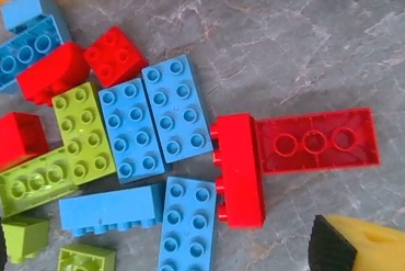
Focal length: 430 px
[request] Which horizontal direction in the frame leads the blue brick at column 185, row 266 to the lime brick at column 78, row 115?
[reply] left
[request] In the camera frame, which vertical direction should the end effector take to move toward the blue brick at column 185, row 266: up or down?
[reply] down
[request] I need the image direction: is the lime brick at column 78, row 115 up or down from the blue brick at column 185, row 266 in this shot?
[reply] up
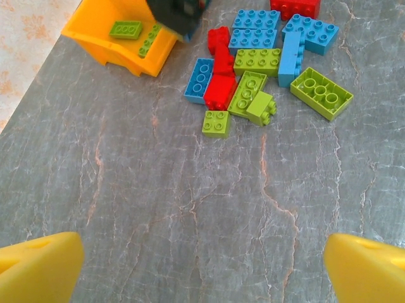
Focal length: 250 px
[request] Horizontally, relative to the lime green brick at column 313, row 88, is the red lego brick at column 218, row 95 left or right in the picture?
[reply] left
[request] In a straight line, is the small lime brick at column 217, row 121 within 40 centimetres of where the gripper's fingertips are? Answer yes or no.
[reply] yes
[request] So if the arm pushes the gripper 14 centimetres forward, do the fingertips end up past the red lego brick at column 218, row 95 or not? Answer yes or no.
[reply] no
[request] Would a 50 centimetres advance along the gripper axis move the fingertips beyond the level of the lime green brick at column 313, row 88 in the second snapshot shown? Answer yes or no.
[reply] yes
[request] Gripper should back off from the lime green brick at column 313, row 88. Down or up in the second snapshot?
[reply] down
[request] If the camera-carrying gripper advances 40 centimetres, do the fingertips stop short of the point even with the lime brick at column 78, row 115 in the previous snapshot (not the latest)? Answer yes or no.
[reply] no
